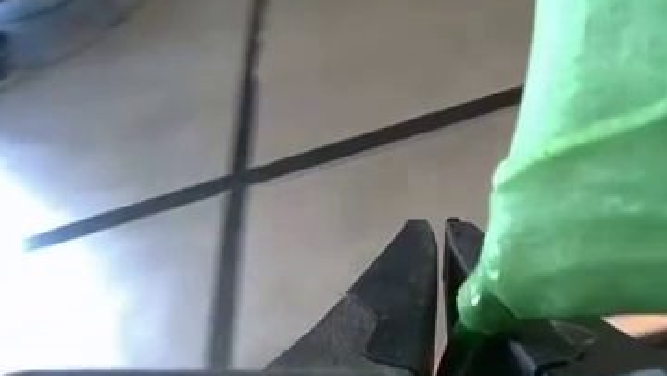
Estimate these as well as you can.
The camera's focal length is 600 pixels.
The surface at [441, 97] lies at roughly 6 feet from the camera.
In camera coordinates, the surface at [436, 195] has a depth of 5 feet.
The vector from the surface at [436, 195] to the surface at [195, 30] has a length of 5 feet.
